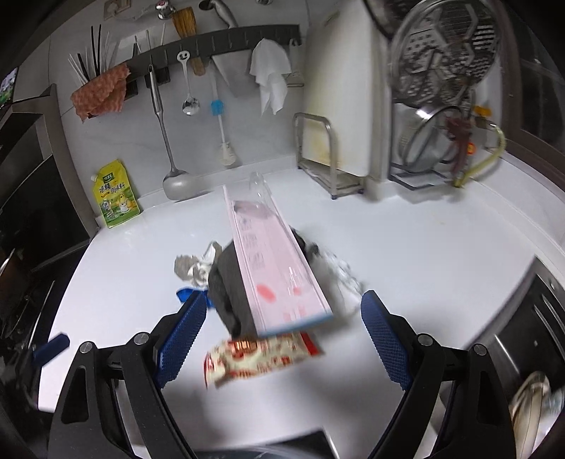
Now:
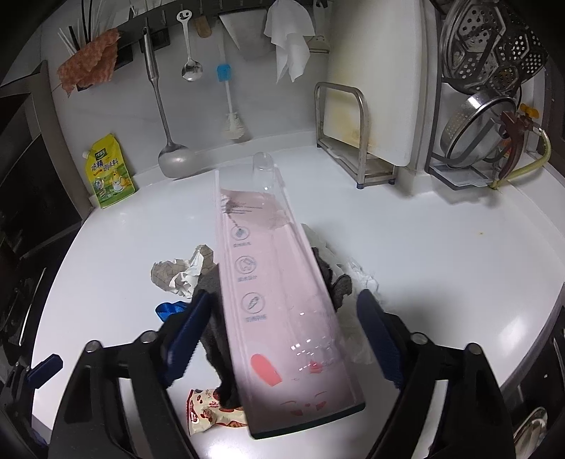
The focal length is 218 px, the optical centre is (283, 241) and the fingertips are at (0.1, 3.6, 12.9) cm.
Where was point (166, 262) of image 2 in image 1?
[185, 256]
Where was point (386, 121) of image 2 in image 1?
[349, 142]
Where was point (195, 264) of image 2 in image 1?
[209, 255]
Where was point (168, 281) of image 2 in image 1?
[186, 271]
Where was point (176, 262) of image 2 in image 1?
[191, 258]
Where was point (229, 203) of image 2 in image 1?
[235, 206]
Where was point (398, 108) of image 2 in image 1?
[357, 131]
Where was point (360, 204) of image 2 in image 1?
[335, 211]
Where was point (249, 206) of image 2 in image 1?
[249, 207]
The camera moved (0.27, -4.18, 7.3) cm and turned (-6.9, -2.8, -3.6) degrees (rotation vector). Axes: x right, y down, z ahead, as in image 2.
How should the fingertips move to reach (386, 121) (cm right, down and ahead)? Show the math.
Same point in image 1: (349, 142)
Lens distortion: too large to triangulate
Estimated depth ≈ 24.0 cm
Right of the camera ≈ 14.0 cm
Down from the camera ≈ -16.3 cm
Offset = (right, down, depth) − fingertips = (14.0, -16.3, 24.0) − (0.1, 3.6, 12.9) = (13.9, -19.9, 11.1) cm
Would closing now pinch that exact spot? no
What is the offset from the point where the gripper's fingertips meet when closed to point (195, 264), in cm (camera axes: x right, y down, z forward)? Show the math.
Same point in image 1: (209, 255)
Lens distortion: small
With the camera's turn undone = (209, 255) rotated by (6.9, 2.8, 3.6) degrees = (221, 224)
Shift in y = 224 − 264 = -40 px
Pixels from centre = 224 − 241 = -17 px
Depth = (focal length × move down − pixels from centre × move ahead) / shift = (218 × (-4.18) − (-17) × 7.3) / (-40) = (-911.24 − (-124.1)) / (-40) = -787.14 / (-40) = 19.7 cm
Right of the camera ≈ -8.5 cm
Down from the camera ≈ 2.3 cm
Offset = (right, down, depth) − fingertips = (-8.5, 2.3, 19.7) − (0.1, 3.6, 12.9) = (-8.6, -1.3, 6.8) cm
Would closing now pinch that exact spot? no
